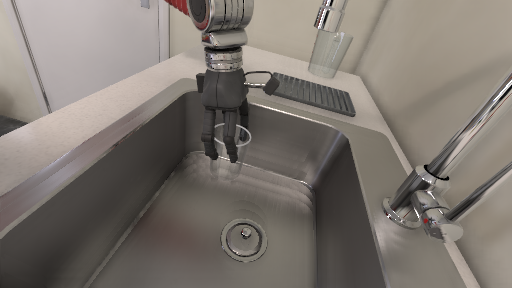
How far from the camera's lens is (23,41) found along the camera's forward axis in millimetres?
1288

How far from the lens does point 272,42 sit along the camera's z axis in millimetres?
1045

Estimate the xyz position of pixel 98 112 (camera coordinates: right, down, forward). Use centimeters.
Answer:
(-26.3, -5.3, 38.9)

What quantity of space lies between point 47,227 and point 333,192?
44.6cm

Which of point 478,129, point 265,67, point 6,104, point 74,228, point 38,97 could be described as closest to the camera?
point 478,129

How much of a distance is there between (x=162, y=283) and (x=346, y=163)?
1.257ft

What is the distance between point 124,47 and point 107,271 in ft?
3.89

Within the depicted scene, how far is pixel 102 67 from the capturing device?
1292 millimetres

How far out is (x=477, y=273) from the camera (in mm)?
280

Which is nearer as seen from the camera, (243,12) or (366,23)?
(243,12)

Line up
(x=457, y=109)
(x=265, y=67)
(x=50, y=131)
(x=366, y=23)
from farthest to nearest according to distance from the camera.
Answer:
(x=366, y=23) > (x=265, y=67) > (x=457, y=109) > (x=50, y=131)

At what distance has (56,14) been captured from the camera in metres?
1.18

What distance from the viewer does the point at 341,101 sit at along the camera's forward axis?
2.095 ft

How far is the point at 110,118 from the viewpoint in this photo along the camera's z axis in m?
0.38

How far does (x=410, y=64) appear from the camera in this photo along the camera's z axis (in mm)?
580

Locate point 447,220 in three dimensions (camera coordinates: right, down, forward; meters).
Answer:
(0.205, 0.082, 0.249)

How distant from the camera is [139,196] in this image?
1.401ft

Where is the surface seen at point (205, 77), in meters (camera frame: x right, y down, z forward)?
(-0.081, -0.106, 0.372)

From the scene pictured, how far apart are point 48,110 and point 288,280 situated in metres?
1.88

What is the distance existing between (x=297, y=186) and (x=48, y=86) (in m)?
1.69

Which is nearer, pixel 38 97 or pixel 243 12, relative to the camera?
pixel 243 12

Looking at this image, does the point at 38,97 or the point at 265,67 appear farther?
the point at 38,97

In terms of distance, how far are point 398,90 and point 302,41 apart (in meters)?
0.55
